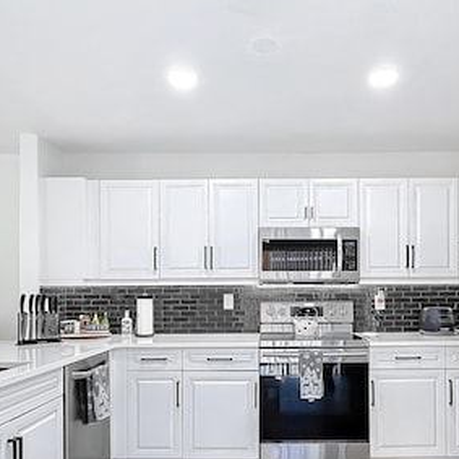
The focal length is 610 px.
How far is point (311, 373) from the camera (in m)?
4.29
